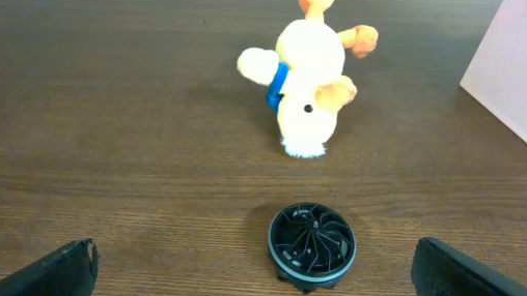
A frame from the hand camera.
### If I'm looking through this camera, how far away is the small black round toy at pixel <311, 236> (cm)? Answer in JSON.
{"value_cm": 19.7}

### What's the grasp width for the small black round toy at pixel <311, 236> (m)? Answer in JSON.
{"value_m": 0.050}

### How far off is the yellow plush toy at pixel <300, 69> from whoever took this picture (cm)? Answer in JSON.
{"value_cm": 27.5}

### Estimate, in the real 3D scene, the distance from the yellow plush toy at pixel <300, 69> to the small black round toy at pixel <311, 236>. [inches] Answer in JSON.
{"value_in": 5.4}

